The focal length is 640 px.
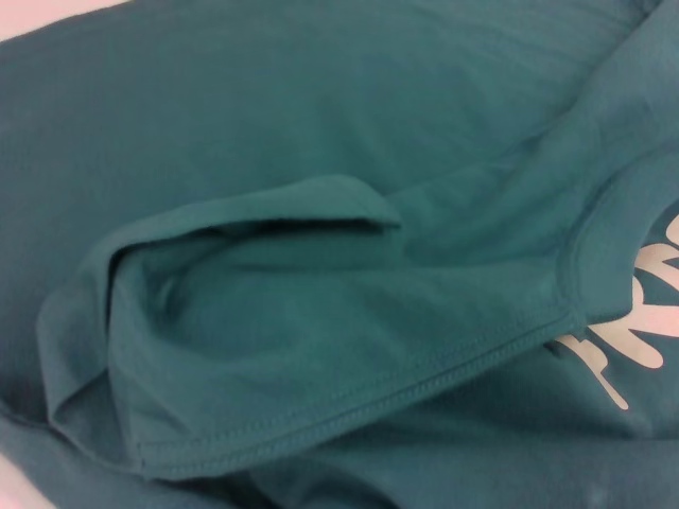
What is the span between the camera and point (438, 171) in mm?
331

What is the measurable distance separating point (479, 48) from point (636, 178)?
0.14 metres

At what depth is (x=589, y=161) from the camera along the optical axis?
336 millimetres

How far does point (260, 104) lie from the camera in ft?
1.17

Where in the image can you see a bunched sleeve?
[255,319]

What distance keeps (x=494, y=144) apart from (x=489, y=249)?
8.0cm

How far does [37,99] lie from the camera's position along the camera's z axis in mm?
342

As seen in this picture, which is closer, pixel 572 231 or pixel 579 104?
pixel 572 231

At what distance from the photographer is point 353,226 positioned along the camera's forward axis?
11.39 inches

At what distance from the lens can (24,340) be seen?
0.25 m

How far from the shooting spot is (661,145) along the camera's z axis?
34.9 centimetres

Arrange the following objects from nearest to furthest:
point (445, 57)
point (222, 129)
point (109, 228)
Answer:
point (109, 228), point (222, 129), point (445, 57)

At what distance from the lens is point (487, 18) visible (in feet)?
1.44

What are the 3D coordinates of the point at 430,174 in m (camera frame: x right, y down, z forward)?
(0.050, -0.043, 0.328)

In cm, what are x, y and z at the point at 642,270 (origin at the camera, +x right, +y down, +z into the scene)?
(14.0, 0.6, 29.5)

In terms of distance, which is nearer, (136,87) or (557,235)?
(557,235)

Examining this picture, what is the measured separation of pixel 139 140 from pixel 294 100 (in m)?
0.09

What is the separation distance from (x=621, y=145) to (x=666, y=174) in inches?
1.09
